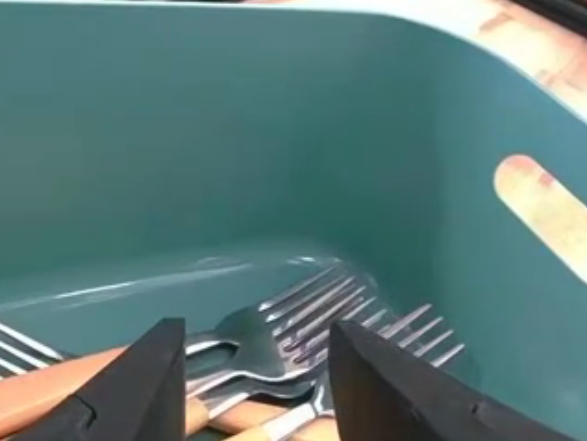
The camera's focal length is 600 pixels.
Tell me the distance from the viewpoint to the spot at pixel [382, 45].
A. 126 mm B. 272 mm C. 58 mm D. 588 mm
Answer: B. 272 mm
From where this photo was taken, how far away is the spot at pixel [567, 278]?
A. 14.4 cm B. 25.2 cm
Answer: B. 25.2 cm
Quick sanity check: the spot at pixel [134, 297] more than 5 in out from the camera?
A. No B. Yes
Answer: B. Yes
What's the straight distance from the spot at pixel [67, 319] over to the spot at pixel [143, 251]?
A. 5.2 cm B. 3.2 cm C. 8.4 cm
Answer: A. 5.2 cm
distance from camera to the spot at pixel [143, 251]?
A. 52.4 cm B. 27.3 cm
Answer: B. 27.3 cm
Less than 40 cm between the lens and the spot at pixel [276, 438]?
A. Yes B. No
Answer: A. Yes
